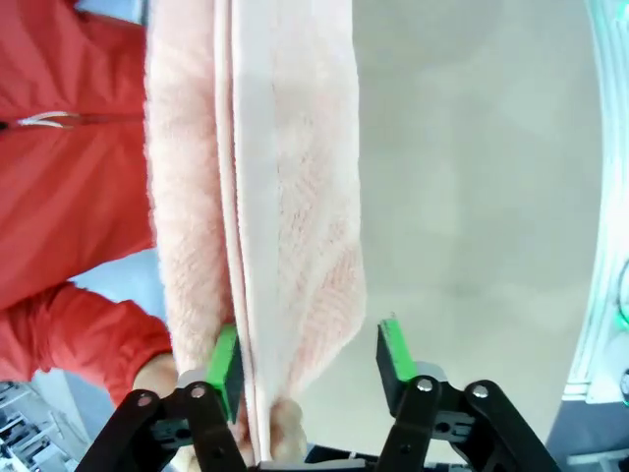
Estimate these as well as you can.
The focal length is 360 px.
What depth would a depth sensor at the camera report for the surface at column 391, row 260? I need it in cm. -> 54.3 centimeters.
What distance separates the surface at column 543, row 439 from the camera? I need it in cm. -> 51.1 centimeters.
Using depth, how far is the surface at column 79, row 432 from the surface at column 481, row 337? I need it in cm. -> 398.2 centimeters.
